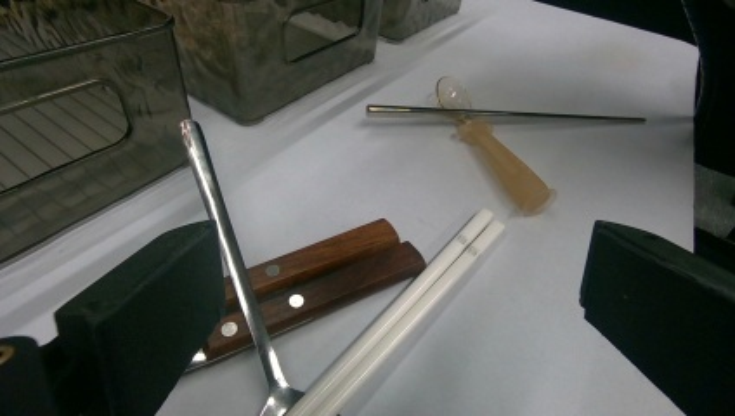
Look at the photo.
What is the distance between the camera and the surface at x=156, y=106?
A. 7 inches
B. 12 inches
A
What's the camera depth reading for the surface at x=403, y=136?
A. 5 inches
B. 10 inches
B
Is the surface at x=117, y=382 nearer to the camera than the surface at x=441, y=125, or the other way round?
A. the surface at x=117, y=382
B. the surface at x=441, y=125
A
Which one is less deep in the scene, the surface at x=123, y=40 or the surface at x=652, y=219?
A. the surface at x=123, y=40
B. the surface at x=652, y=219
A
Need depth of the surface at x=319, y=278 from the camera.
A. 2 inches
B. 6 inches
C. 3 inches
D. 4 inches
B
